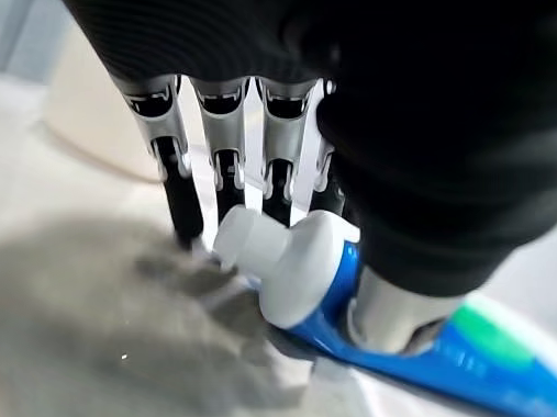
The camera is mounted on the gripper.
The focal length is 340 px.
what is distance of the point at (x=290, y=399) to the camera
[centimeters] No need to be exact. 12 cm.
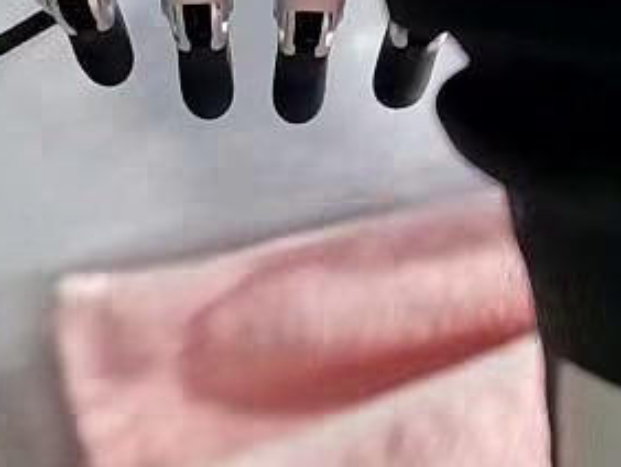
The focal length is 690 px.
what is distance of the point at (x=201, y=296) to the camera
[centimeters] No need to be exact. 27 cm.
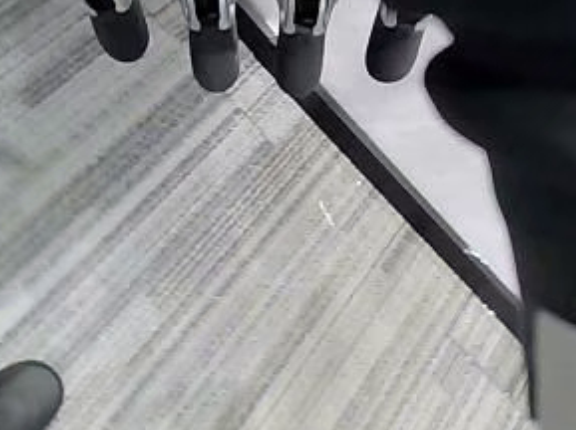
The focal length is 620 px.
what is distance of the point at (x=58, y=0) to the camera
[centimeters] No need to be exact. 62 cm.
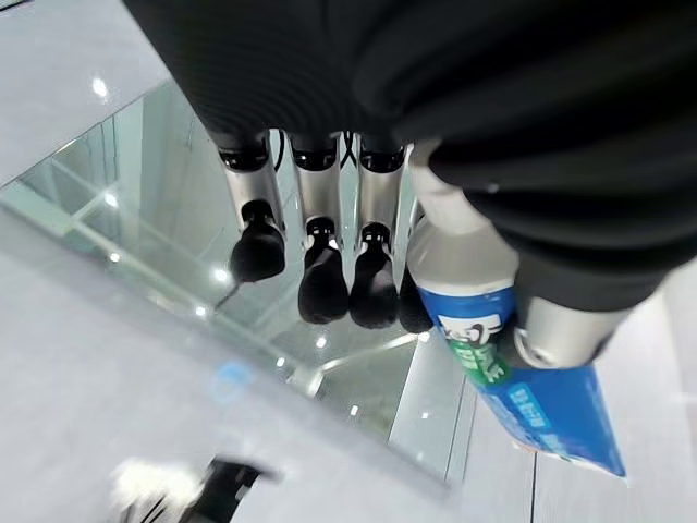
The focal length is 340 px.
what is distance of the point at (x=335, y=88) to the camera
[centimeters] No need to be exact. 7 cm.
